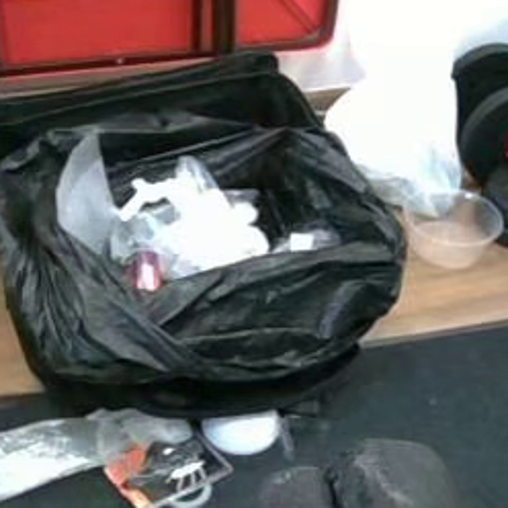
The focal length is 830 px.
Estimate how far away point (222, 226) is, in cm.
101.8
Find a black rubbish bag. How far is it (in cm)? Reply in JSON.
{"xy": [242, 336], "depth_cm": 94.2}
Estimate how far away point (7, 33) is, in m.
1.199
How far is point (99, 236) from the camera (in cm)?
99.9
